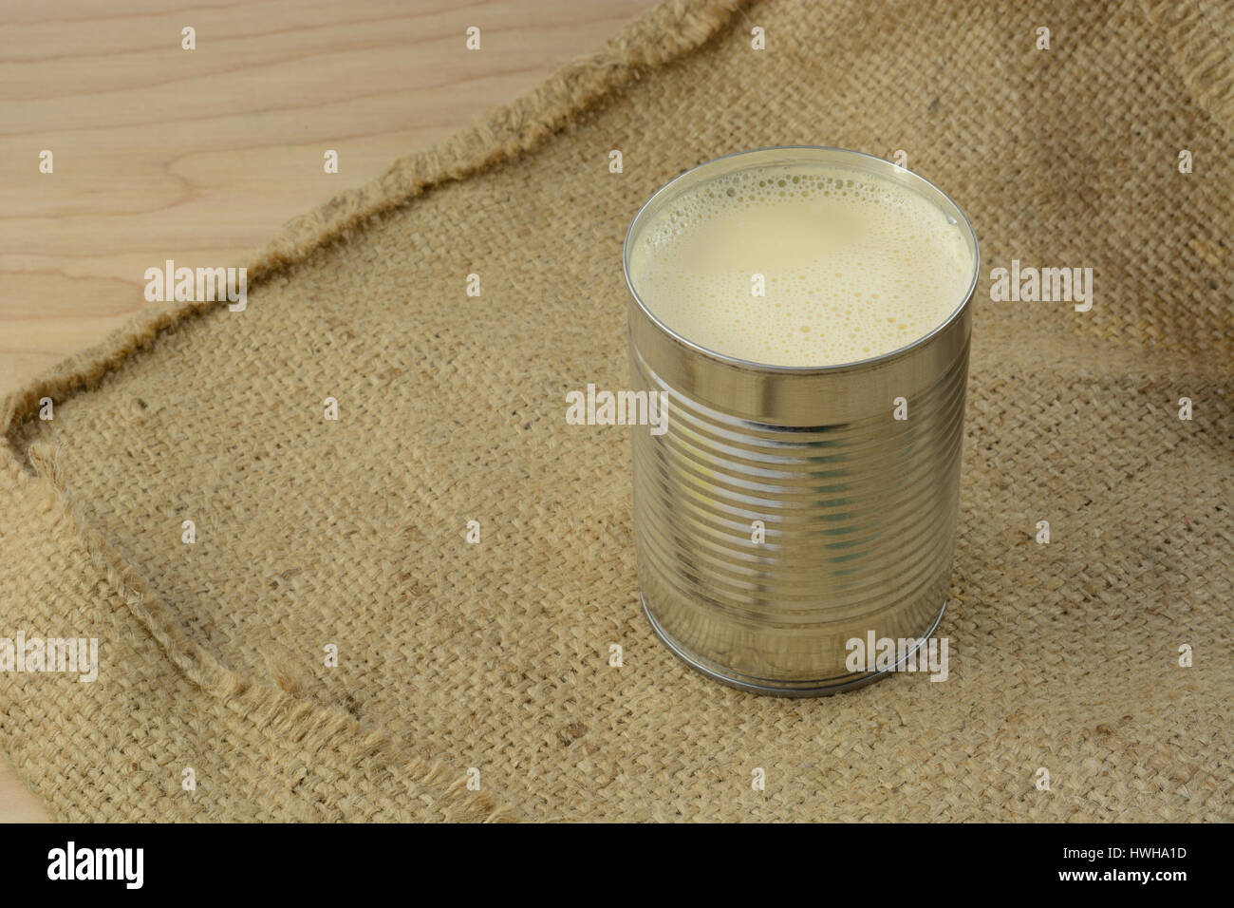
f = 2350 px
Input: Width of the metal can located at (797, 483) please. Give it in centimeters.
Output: 7.1 cm
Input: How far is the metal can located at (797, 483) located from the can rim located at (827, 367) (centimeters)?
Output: 3.3 cm
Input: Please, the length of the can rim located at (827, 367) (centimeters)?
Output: 7.3 cm
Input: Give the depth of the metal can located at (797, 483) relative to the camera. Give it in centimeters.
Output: 49.8 cm
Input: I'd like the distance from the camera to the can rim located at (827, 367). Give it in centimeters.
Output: 47.5 cm
